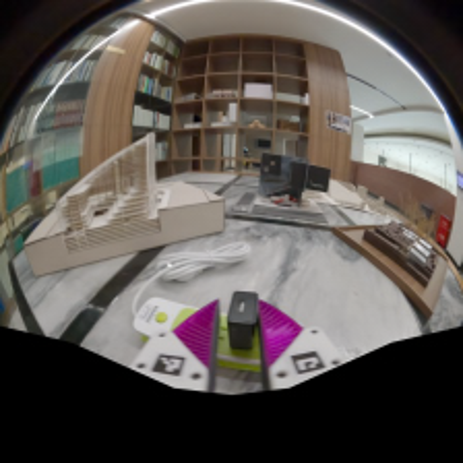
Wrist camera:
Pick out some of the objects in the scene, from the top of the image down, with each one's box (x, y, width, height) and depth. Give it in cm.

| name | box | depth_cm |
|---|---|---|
| architectural building model | [25, 134, 200, 141] | 31.4 |
| black computer monitor | [306, 165, 25, 27] | 60.9 |
| white coiled cable | [132, 242, 118, 74] | 28.7 |

